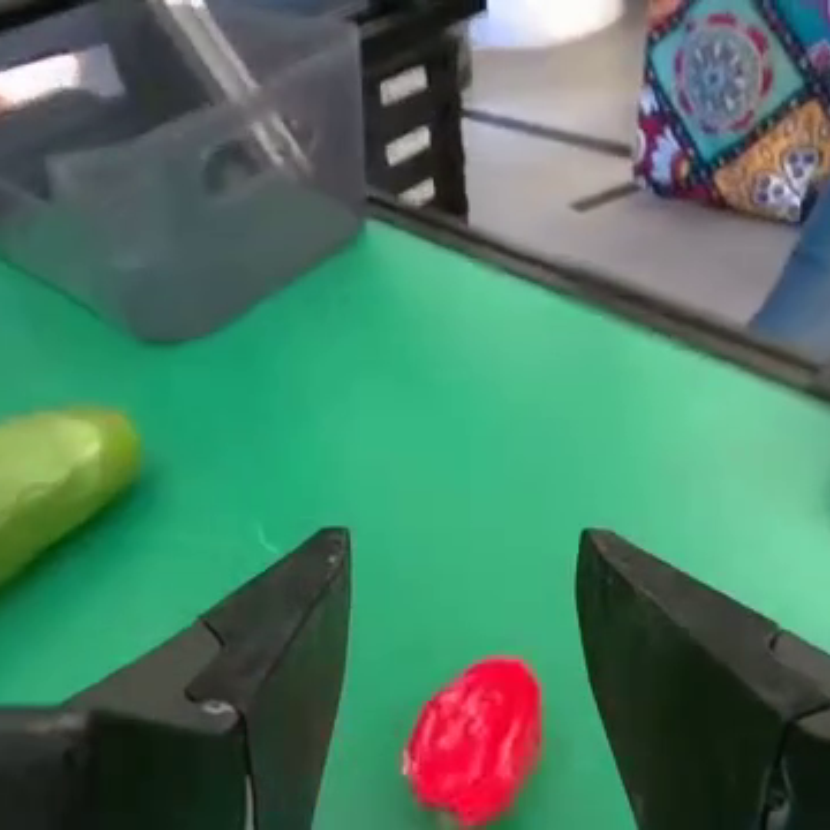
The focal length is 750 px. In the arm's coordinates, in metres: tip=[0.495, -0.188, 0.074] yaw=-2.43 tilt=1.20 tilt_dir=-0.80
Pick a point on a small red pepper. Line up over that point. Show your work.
Small red pepper: pixel (473, 734)
Spot straight below the gripper: (495, 728)
Gap right in the image: about -0.005 m
Gap up in the image: about -0.001 m
Image right, in the arm's axes = (cos(yaw), sin(yaw)) = (cos(-2.43), sin(-2.43)) = (-0.757, -0.653)
Image up, in the arm's axes = (-sin(yaw), cos(yaw)) = (0.653, -0.757)
Move = gap right * image right + gap up * image up = -0.005 * (-0.757, -0.653) + (-0.001) * (0.653, -0.757) = (0.003, 0.004) m
Goal = tip + move = (0.495, -0.188) + (0.003, 0.004) = (0.498, -0.184) m
Distance to move = sqrt(0.003^2 + 0.004^2) = 0.005 m
Lined up before moving (within 0.02 m)? 0.005 < 0.02, so yes
